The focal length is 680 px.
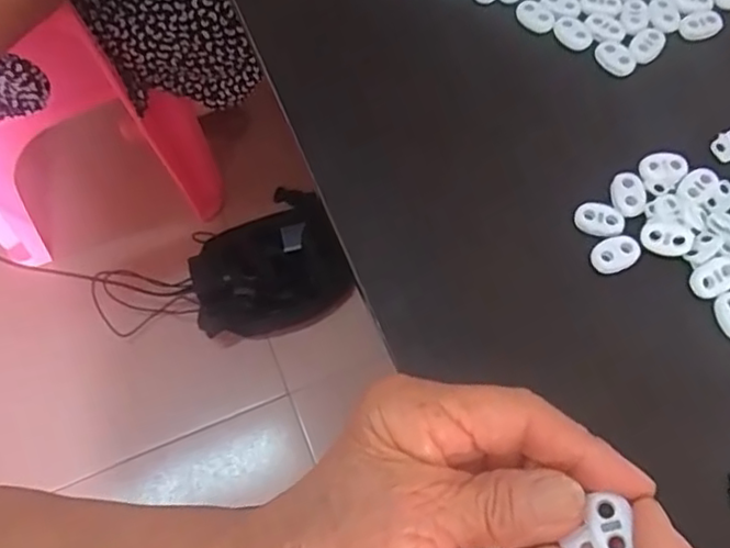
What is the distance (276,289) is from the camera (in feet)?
3.573

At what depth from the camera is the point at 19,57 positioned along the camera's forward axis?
2.743 feet

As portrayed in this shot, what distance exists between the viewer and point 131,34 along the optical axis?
2.870ft

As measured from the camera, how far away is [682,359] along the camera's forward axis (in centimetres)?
29.4

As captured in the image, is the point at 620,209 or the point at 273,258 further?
the point at 273,258

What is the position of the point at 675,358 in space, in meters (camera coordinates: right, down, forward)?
(0.135, 0.037, 0.294)

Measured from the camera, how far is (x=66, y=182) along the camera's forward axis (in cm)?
133.2

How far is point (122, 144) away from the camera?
123.3 cm

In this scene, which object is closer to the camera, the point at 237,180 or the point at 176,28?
the point at 176,28

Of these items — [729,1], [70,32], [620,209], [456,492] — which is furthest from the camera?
[70,32]

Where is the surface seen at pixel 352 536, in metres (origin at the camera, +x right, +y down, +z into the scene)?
(-0.004, 0.080, 0.208)

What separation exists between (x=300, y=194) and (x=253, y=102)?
0.638ft

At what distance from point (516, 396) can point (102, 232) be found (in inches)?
53.02

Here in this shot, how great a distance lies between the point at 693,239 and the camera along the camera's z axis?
0.312m

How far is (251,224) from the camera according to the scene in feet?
3.753

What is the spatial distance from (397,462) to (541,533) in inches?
1.93

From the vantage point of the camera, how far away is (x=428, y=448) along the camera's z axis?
0.703ft

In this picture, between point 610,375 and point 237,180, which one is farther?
point 237,180

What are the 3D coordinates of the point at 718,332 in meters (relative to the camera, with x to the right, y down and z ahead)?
(0.155, 0.025, 0.297)

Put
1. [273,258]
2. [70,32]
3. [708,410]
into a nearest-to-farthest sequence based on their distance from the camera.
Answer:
[708,410] < [70,32] < [273,258]

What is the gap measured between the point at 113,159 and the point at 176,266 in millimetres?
271

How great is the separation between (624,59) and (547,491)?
0.245 meters

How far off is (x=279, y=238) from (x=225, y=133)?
0.293m
